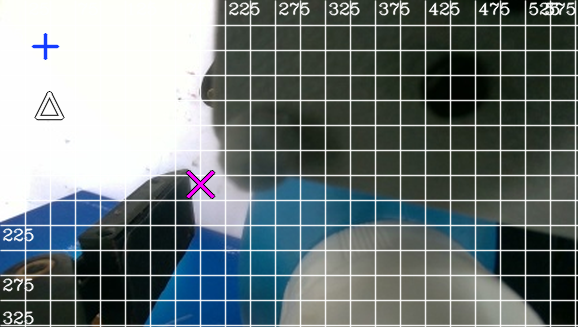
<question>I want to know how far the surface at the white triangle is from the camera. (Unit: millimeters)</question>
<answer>343</answer>
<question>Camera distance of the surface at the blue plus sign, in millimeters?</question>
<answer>327</answer>
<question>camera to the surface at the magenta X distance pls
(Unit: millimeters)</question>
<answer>358</answer>
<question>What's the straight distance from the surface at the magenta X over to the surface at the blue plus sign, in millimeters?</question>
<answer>228</answer>
